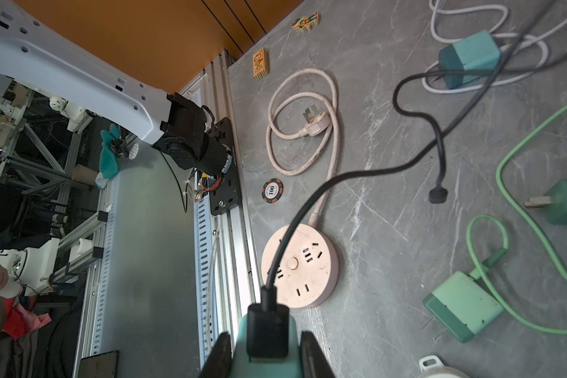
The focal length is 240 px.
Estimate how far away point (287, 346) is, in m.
0.08
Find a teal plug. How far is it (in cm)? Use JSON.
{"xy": [459, 304], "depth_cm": 21.1}
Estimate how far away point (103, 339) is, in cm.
55.5
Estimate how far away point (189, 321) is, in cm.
42.1
